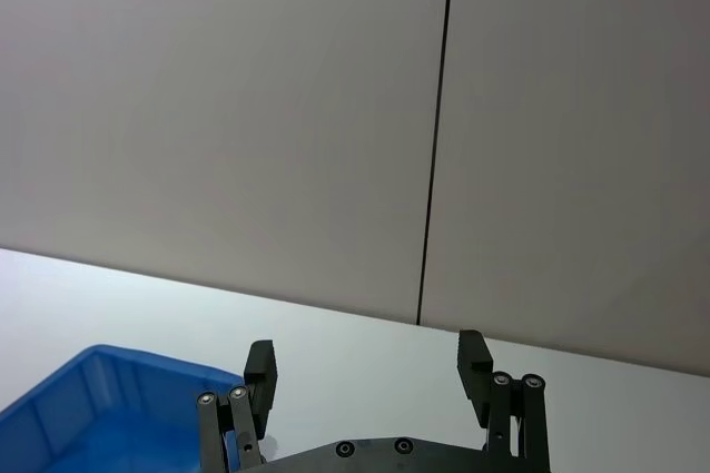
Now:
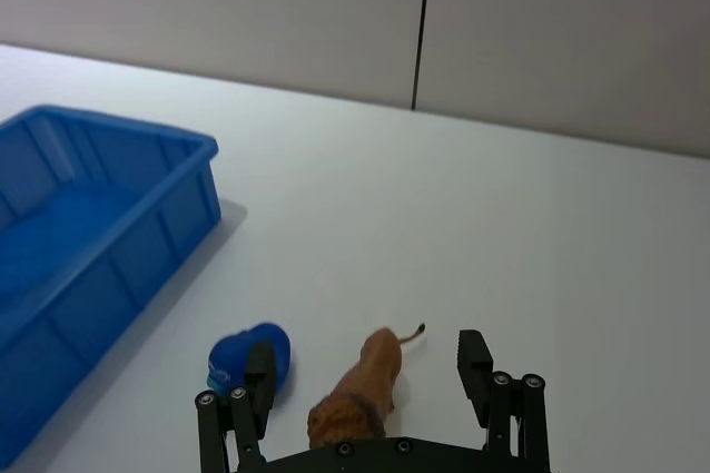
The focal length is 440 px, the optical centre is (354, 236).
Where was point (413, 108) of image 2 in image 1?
[418, 322]
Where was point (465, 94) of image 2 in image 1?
[463, 311]
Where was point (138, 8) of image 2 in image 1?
[175, 233]
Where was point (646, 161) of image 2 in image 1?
[631, 376]
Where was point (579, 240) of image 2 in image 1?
[589, 470]
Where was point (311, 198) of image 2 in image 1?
[335, 426]
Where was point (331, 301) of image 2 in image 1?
out of view
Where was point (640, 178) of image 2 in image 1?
[630, 395]
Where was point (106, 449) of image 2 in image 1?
out of view
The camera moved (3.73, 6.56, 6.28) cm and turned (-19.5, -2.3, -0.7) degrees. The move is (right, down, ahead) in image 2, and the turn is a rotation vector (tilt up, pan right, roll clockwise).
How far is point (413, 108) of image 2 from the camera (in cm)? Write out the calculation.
In image 1: (418, 322)
Lens distortion: small
Without the rotation = (418, 322) rotated by (19.5, 2.3, 0.7) degrees = (436, 172)
Parallax in y = 172 - 108 = 64 px
Pixels from centre = 172 - 236 = -64 px
Depth = (focal length * move down - pixels from centre * move ahead) / parallax = (440 * 6.56 - (-64) * 6.28) / 64 = (2886.4 - (-401.92)) / 64 = 3288.32 / 64 = 51.4 cm
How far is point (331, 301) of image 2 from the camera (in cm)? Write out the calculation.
In image 1: out of view, so can't triangulate
Depth: about 30.6 cm
